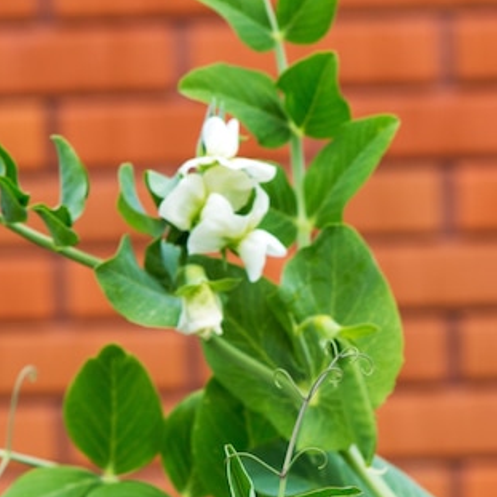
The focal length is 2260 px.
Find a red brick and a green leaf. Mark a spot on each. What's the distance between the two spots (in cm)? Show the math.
Red brick: pixel (50, 357), depth ~ 227.4 cm
Green leaf: pixel (114, 411), depth ~ 70.9 cm
Gap across the image ~ 12.7 cm
Depth gap = 227.4 - 70.9 = 156.5 cm
Total distance = sqrt(gap across the image**2 + depth gap**2) = sqrt(12.7**2 + 156.5**2) = 157.0 cm
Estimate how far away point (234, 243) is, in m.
0.635
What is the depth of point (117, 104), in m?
2.260
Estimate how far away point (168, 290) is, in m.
0.649
